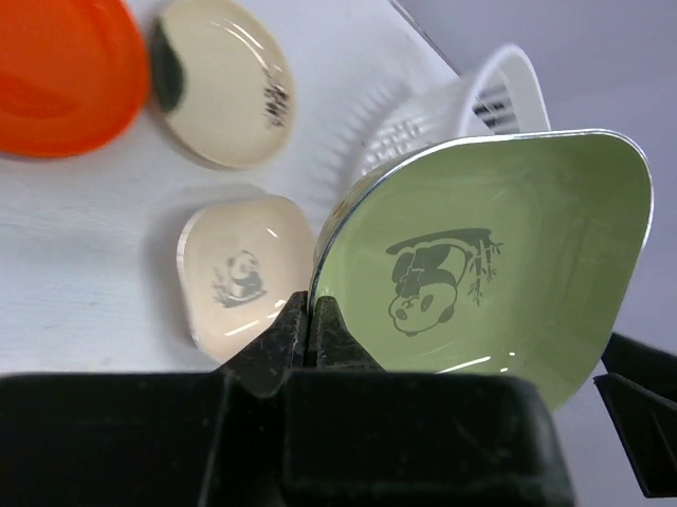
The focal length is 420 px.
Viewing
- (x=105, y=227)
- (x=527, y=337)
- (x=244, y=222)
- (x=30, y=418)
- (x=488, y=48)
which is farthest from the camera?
(x=488, y=48)

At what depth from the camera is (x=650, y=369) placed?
0.331m

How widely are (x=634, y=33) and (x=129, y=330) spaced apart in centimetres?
79.8

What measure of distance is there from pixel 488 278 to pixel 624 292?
5.6 cm

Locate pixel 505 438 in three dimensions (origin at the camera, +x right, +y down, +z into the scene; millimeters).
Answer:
(13, 14, 31)

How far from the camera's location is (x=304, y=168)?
0.454 meters

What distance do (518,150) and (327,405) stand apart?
15.4 centimetres

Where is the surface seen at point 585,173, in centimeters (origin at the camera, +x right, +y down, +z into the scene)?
(10.3, -3.4, 16.6)

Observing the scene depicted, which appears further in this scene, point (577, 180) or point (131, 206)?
point (131, 206)

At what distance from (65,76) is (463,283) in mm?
299

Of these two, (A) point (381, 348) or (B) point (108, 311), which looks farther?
(B) point (108, 311)

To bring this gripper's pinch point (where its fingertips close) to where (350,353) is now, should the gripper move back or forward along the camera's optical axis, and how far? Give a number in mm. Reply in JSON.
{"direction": "back", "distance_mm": 59}

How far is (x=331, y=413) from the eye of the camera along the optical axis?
0.106 ft

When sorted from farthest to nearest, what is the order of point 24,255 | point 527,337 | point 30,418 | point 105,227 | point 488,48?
point 488,48 → point 105,227 → point 24,255 → point 527,337 → point 30,418

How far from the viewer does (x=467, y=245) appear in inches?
7.19

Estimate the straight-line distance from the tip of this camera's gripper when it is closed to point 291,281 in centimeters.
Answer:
29.3

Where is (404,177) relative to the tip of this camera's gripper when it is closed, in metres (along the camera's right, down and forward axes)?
(0.033, -0.047, 0.007)

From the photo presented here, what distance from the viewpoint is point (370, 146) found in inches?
20.53

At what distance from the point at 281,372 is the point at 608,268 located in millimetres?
167

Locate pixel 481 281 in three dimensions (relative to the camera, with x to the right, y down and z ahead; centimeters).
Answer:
(7.1, 1.1, 19.5)

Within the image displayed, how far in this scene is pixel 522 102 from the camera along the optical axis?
1.776 ft

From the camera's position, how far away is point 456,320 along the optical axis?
0.200 meters

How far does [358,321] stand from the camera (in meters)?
0.179

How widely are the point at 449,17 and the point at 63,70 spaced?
582mm

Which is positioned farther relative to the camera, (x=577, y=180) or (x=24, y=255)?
(x=24, y=255)

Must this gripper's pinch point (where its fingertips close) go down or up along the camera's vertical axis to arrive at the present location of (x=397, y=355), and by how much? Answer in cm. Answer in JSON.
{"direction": "down", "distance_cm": 2.9}

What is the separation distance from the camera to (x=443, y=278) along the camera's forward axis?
187 millimetres
